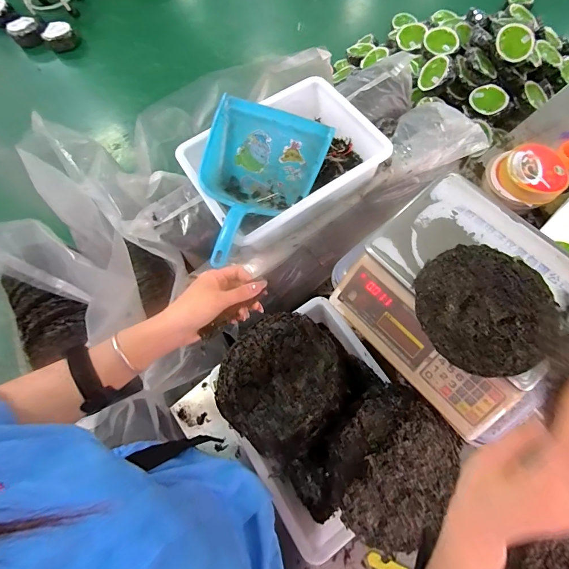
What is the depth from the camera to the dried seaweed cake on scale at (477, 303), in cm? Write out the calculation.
Edge pixels: (415, 306), (558, 306)
Physical size across the line of sight ≈ 21.2 cm
Size in the image = 558 - 415 = 143 px
Focal length ≈ 350 px
Distance = focal length * physical size / size in the image = 350 * 21.2 / 143 = 51.9 cm
